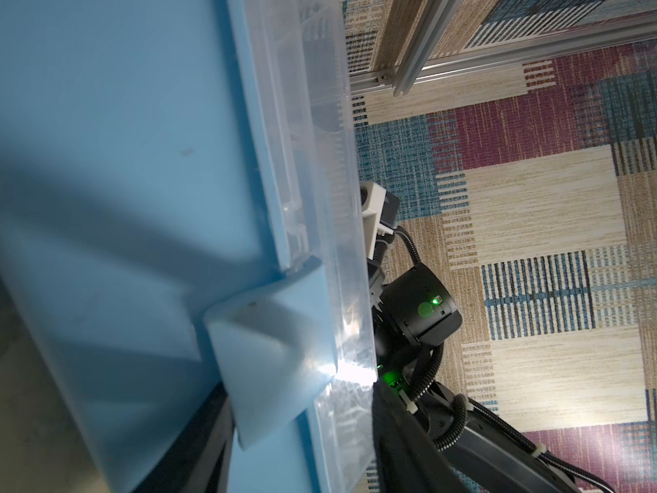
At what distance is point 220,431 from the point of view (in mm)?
75

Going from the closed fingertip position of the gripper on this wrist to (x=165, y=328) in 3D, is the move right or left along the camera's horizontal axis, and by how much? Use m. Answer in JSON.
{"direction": "left", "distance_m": 0.040}

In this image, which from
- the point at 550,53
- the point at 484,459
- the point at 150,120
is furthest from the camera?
the point at 550,53

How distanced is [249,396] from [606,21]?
921mm

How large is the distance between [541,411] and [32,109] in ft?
2.933

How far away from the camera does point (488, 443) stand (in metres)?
0.308

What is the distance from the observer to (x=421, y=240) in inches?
25.75

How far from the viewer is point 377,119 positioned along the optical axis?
644mm

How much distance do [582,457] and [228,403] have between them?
92.1 centimetres

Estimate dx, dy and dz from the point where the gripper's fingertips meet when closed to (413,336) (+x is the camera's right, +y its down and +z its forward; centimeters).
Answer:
(9.5, 3.8, 20.1)

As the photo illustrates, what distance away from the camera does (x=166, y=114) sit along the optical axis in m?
0.063

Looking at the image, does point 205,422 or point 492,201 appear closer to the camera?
point 205,422

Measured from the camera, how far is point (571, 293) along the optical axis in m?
0.659

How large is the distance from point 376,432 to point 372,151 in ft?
2.031

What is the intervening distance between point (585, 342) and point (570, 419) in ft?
0.536

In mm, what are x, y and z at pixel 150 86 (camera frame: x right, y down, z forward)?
(-42, -35, 59)

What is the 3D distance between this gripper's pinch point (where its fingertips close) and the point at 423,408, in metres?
0.231

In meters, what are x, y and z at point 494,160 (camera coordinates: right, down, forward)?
(0.364, -0.182, 0.649)

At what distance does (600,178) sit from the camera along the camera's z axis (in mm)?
651

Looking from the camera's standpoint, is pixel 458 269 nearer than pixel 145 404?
No

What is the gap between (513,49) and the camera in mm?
620

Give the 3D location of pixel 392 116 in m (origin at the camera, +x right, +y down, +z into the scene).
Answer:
(0.142, -0.282, 0.644)

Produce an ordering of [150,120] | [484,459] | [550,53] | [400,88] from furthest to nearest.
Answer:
[550,53]
[400,88]
[484,459]
[150,120]

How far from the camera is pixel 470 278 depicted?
25.88 inches

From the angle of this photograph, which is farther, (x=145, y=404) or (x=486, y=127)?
(x=486, y=127)

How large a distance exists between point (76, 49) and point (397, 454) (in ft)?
0.375

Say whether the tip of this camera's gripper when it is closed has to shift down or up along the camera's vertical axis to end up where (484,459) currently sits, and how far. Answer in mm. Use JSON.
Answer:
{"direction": "down", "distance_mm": 156}
